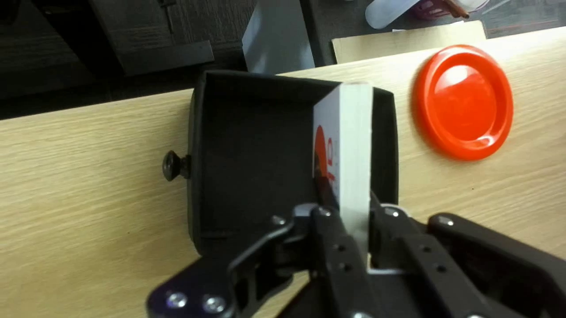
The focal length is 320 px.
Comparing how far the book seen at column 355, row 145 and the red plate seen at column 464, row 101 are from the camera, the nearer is the book.
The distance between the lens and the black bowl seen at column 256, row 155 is 29.8 cm.
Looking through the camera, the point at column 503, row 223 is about 38.8 cm away.
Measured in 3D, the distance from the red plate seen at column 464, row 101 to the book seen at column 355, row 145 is 30.8 cm.
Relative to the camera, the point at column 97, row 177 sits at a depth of 26.2 cm.
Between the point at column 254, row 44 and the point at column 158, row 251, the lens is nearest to the point at column 158, row 251.
